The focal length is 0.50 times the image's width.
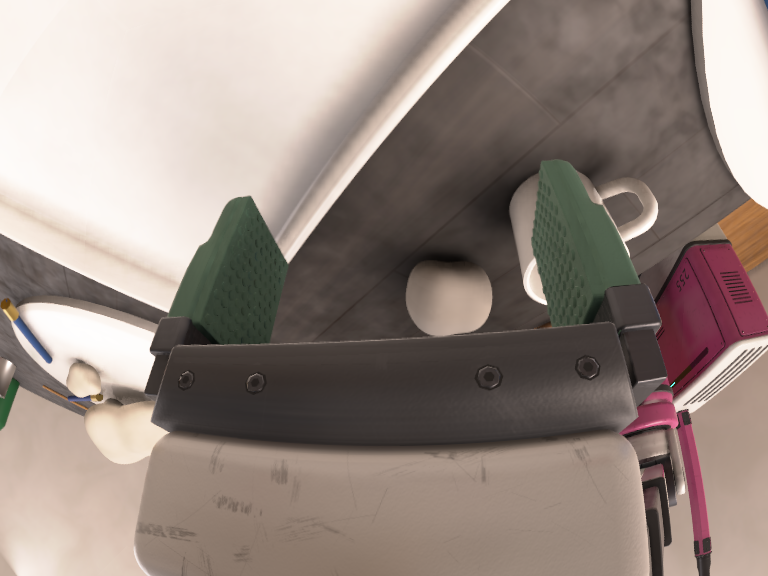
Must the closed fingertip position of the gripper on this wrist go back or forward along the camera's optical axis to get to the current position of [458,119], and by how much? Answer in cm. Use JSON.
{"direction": "forward", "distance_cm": 10.8}

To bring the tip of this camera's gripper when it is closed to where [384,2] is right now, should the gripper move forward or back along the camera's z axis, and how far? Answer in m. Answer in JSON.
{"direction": "forward", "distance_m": 0.043}

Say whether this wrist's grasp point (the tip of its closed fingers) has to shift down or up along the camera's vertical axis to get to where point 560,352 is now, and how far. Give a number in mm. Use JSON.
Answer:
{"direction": "down", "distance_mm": 36}

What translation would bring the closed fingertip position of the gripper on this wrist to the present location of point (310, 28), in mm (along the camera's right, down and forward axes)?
(-48, -127, 56)

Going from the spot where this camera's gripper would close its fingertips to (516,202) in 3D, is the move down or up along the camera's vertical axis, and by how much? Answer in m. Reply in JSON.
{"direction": "up", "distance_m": 0.040}

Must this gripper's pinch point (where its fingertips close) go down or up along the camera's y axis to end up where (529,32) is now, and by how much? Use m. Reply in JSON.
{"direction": "up", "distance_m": 0.129}

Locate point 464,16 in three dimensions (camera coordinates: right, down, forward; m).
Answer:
(0.041, -0.137, 0.156)

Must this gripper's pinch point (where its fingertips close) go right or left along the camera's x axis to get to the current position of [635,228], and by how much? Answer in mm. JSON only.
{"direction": "right", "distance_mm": 163}

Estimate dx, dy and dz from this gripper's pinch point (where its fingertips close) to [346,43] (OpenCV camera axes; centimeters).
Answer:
(-2.7, -12.0, 6.4)

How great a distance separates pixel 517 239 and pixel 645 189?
104 millimetres

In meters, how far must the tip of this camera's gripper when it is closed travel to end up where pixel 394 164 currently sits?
0.156

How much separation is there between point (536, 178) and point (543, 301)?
9.2cm

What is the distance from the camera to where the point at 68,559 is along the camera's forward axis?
1.347 metres

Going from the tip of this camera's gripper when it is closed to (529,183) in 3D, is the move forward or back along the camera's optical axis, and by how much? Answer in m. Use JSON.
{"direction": "forward", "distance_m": 0.134}

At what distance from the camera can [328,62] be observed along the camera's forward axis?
8.00 inches

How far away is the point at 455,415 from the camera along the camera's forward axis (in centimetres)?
5.9

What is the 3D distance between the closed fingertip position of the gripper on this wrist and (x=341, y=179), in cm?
11.4

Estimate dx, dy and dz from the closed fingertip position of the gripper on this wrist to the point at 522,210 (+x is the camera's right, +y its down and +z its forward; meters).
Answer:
(0.096, -0.032, 0.131)

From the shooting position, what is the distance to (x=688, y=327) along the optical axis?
759 mm

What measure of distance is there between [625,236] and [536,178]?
78mm
